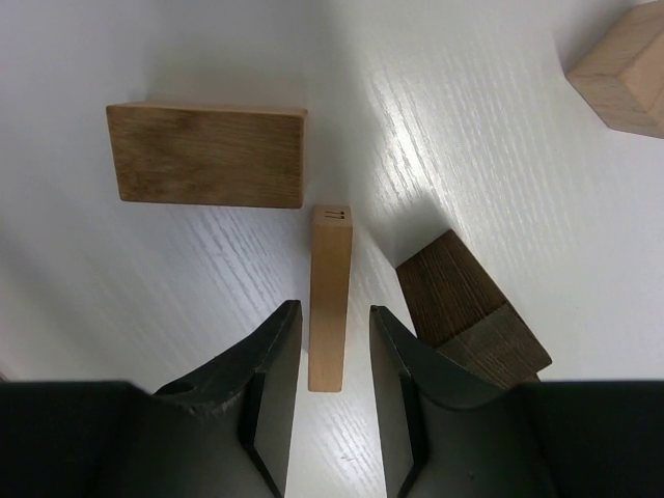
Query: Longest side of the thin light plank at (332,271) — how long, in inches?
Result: 3.0 in
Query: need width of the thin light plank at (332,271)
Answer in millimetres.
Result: 14 mm
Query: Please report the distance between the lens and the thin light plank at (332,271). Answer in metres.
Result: 0.147 m
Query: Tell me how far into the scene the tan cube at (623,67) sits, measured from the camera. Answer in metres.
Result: 0.120 m
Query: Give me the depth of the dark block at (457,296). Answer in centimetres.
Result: 13.1 cm
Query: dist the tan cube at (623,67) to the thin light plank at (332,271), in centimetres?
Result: 11.0 cm
